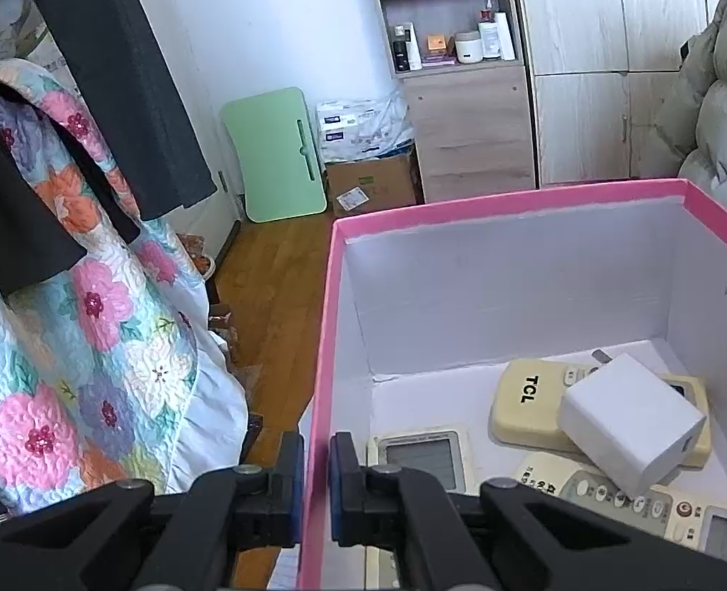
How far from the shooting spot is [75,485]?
2.195ft

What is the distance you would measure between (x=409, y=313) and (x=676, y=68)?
6.496ft

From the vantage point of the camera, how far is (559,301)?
298 mm

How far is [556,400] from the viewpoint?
0.889 ft

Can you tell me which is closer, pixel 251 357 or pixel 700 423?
pixel 700 423

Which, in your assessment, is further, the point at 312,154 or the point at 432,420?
the point at 312,154

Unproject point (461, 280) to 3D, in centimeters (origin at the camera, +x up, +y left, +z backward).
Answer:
(0.8, -5.4, -29.2)

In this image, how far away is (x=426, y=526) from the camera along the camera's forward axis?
7.7cm

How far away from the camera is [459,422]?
0.267 m

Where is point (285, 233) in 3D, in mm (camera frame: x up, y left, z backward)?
(276, 339, -2327)

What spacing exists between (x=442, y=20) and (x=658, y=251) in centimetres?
190.4

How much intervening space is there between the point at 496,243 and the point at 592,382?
0.291 feet

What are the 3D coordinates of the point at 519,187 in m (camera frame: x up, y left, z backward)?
(0.424, -0.615, -2.005)

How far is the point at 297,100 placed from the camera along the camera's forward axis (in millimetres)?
2169

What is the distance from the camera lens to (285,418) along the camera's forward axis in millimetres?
1343

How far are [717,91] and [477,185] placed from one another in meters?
1.180

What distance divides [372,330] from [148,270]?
853 mm

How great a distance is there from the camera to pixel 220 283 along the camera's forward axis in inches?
80.60

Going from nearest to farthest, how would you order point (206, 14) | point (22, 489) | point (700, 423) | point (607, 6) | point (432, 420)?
1. point (700, 423)
2. point (432, 420)
3. point (22, 489)
4. point (607, 6)
5. point (206, 14)

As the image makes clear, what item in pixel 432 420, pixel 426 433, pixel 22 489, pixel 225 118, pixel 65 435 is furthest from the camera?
pixel 225 118

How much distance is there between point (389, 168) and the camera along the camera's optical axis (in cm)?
212.3

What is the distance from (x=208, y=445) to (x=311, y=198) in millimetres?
1537

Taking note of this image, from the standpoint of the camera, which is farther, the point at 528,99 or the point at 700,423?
the point at 528,99
